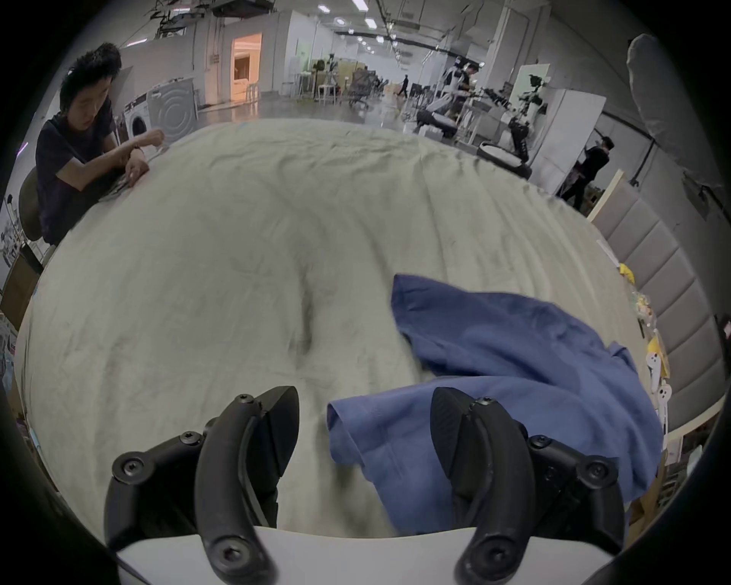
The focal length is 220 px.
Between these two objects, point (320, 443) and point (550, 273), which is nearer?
point (320, 443)

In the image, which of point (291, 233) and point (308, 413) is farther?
point (291, 233)

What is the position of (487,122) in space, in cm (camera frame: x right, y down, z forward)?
(231.3, -326.3, 284.6)

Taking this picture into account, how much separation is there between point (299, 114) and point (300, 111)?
38.3 cm

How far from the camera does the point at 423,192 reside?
33.9 cm

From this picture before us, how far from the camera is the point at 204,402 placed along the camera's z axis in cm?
11.6

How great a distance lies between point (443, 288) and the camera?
18.6 cm

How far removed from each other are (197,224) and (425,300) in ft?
0.945

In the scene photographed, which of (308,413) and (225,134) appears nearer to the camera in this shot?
(308,413)

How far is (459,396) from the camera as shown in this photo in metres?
0.087

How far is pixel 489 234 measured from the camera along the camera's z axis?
30.0 centimetres

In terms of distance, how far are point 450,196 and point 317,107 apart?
4.645m

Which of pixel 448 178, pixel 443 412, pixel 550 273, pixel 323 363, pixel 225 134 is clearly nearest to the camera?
pixel 443 412

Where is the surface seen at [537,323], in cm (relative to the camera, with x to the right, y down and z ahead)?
(19.7, 3.4, 19.6)

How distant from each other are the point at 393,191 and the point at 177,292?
0.322 metres

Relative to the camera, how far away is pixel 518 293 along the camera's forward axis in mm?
235

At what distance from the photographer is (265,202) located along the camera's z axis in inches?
10.08

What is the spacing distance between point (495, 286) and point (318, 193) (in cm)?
26.6

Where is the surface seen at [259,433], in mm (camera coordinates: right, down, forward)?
(-38, 51, 62)

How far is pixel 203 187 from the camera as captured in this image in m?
0.266

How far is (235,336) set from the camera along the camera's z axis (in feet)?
0.495

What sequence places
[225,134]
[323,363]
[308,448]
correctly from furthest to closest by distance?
[225,134], [323,363], [308,448]
